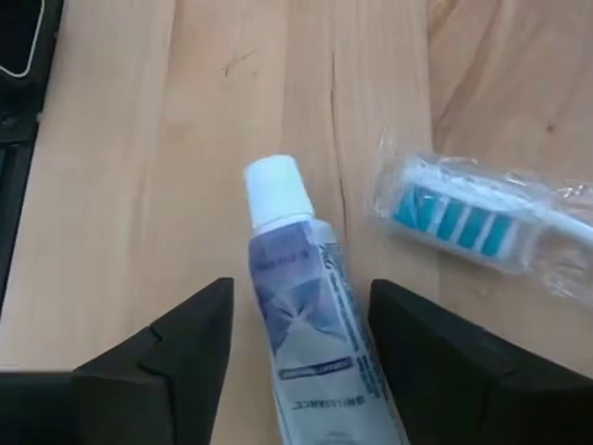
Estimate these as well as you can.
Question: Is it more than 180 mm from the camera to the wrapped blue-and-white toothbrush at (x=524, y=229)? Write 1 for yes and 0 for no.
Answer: 0

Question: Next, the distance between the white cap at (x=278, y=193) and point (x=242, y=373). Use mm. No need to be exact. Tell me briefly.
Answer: It's about 54 mm.

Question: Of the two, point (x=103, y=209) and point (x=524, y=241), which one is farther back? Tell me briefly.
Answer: Point (x=103, y=209), it's more distant.

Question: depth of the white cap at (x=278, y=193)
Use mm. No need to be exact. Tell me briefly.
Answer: It's about 100 mm away.

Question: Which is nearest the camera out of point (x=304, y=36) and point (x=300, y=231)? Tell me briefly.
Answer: Point (x=300, y=231) is in front.

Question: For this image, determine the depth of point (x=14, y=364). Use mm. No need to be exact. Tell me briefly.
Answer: The camera is 131 mm from point (x=14, y=364).

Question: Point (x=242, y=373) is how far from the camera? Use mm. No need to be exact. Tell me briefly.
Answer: Close to 114 mm.

